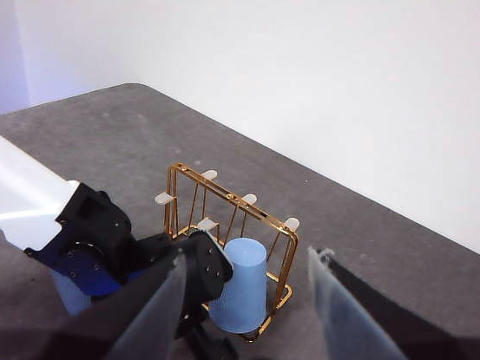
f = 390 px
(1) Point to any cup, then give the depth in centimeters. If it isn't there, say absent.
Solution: (242, 285), 49.1cm
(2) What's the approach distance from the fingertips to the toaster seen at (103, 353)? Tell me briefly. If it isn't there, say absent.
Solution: absent
